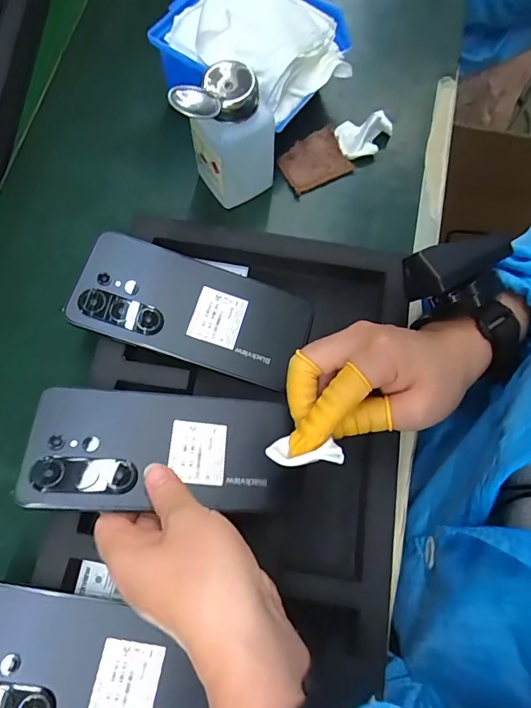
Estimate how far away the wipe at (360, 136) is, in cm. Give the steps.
Edges: (338, 144), (392, 125)
True size across the view ≈ 5.2 cm
Apparent size = √((392 - 338)² + (144 - 125)²) = 57 px
Focal length ≈ 450 px
Distance from the camera = focal length · true size / apparent size = 450 · 5.2 / 57 = 41.1 cm
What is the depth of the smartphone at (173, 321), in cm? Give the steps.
Edges: (81, 269), (301, 346)
True size across the view ≈ 17.1 cm
Apparent size = √((301 - 81)² + (346 - 269)²) = 233 px
Distance from the camera = focal length · true size / apparent size = 450 · 17.1 / 233 = 33.0 cm
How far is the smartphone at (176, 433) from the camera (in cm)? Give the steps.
Edges: (21, 460), (296, 479)
True size across the view ≈ 17.7 cm
Apparent size = √((296 - 21)² + (479 - 460)²) = 276 px
Distance from the camera = focal length · true size / apparent size = 450 · 17.7 / 276 = 28.9 cm
